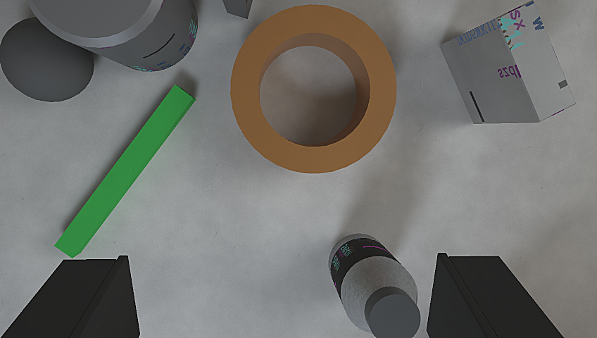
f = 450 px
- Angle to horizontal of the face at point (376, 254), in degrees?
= 90
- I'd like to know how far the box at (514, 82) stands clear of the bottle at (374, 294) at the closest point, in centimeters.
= 12.0
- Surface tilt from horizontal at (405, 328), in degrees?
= 0
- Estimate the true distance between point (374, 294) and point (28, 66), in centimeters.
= 25.6
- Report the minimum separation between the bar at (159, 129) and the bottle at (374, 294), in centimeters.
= 15.6
